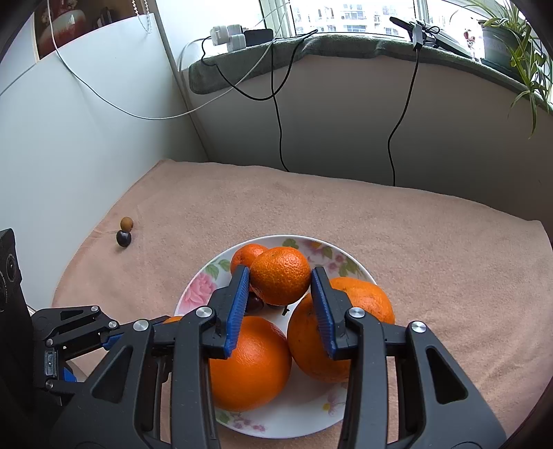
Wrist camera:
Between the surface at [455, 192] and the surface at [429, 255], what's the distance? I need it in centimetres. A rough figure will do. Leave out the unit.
26
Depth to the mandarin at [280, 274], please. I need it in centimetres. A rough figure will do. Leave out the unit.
11
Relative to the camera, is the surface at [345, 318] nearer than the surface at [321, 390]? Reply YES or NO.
YES
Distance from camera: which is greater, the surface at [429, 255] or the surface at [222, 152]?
surface at [222, 152]
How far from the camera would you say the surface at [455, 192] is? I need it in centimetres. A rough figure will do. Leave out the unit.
32
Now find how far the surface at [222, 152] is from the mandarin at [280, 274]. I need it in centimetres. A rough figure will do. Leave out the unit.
51
